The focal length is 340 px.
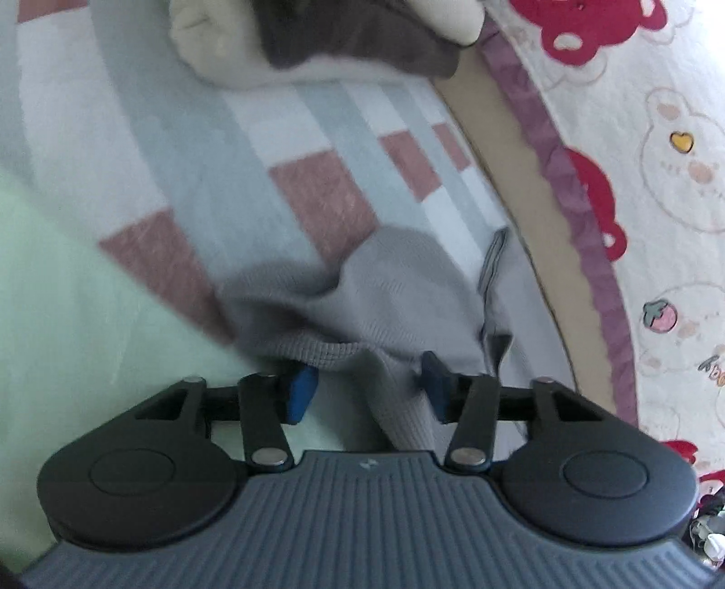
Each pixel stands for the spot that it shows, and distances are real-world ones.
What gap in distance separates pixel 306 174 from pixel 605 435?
0.194m

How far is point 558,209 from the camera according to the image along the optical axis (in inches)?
17.51

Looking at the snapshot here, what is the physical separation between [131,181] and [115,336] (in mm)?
69

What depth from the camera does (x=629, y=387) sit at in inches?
19.32

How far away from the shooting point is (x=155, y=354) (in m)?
0.101

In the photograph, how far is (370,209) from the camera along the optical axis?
9.05 inches

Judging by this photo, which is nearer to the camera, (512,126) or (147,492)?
(147,492)

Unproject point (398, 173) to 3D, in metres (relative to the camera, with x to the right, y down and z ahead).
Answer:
(0.025, -0.094, 0.276)

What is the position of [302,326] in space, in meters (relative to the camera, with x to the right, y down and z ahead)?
(-0.029, 0.018, 0.149)

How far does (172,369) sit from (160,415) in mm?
32

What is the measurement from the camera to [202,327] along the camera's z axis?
12.5 cm

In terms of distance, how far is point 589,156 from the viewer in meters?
0.385

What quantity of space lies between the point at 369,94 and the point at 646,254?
1.515ft

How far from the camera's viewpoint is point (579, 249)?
0.453m

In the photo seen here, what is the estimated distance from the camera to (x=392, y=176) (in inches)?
10.47

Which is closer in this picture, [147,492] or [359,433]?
[147,492]

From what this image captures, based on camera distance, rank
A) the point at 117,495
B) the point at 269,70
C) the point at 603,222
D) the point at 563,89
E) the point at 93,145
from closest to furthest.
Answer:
the point at 117,495, the point at 93,145, the point at 269,70, the point at 563,89, the point at 603,222

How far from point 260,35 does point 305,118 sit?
8.7cm

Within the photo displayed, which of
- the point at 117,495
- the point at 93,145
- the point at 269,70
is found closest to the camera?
the point at 117,495

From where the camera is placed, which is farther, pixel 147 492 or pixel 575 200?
pixel 575 200

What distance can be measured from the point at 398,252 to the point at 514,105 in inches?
13.94

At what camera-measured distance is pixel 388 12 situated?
0.479ft

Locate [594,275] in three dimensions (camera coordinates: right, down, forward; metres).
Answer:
(0.358, -0.015, 0.456)
